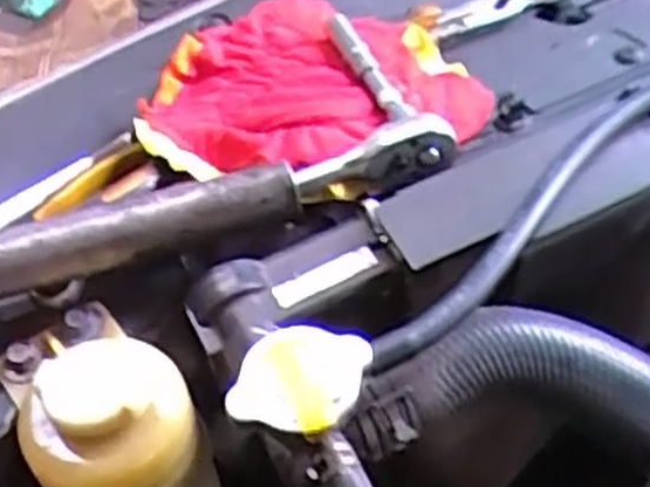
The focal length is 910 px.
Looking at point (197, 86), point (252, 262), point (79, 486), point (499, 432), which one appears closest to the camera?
point (79, 486)

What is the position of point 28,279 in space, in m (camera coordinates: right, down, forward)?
(-0.134, 0.016, 0.408)

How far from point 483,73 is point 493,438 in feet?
0.63

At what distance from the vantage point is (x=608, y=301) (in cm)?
45.0

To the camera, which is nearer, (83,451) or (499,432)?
(83,451)

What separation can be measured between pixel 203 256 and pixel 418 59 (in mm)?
196

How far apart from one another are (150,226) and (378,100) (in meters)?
0.14

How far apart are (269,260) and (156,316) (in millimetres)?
64

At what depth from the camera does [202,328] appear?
40.1cm

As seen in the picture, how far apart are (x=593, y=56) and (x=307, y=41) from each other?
16.0 cm

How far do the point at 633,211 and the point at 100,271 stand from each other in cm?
25.1

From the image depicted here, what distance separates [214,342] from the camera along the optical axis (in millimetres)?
402

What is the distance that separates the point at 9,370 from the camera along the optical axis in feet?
1.35

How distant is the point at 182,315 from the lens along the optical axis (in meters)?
0.43

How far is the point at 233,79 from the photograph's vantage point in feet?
1.70

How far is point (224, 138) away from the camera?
0.47 m

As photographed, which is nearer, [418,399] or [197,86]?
[418,399]

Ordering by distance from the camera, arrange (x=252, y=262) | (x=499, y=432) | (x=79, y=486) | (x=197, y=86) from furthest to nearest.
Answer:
(x=197, y=86), (x=499, y=432), (x=252, y=262), (x=79, y=486)

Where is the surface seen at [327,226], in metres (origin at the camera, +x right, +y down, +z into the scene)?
(0.001, -0.008, 0.440)

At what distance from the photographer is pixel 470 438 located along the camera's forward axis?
0.48 metres

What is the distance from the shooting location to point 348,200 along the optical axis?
453mm

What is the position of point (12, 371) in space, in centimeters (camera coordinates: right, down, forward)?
(-14.3, 5.9, 41.3)
